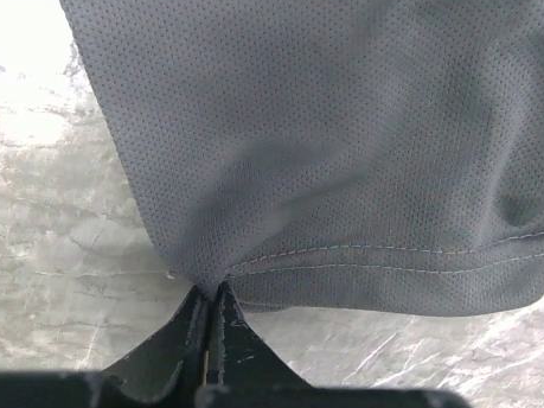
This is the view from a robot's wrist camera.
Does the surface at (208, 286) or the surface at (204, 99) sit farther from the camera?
The surface at (208, 286), it's more distant.

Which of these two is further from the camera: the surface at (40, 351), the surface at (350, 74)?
The surface at (40, 351) is further.

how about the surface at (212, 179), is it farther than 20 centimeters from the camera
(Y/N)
N

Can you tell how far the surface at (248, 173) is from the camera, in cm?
Approximately 13.0 centimeters.

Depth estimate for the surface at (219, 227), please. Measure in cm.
Estimated at 13.6 centimeters.

